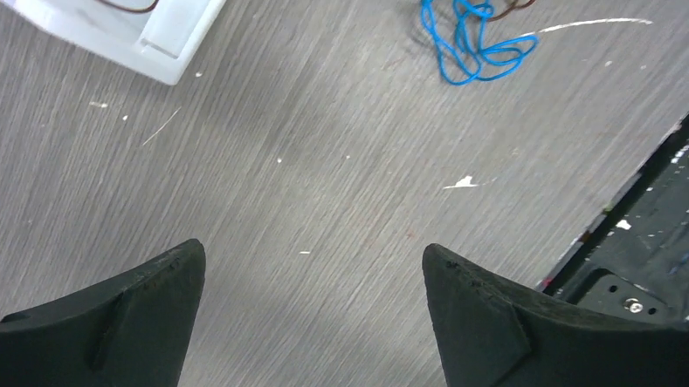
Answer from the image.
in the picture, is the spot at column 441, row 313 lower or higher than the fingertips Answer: The spot at column 441, row 313 is lower in the picture.
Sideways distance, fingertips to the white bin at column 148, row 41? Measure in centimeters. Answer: I'd say 8.2 cm to the left.
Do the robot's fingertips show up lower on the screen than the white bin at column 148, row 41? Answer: Yes.
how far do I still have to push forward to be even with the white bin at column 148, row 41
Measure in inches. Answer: Still 3.9 in.
